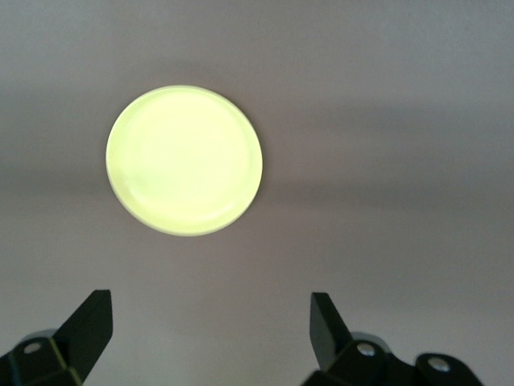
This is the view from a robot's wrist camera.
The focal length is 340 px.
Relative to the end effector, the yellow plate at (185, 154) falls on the left.
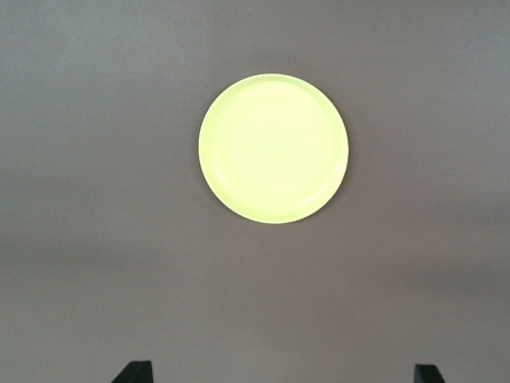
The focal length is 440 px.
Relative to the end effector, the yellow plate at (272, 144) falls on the left.
